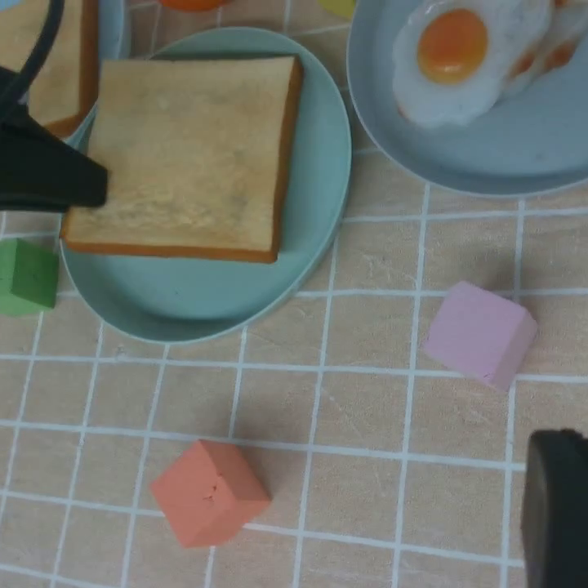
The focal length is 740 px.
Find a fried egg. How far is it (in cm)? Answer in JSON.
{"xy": [466, 39], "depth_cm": 36.5}
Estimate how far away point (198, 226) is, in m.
0.376
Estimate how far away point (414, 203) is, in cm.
37.8
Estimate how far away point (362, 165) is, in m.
0.395
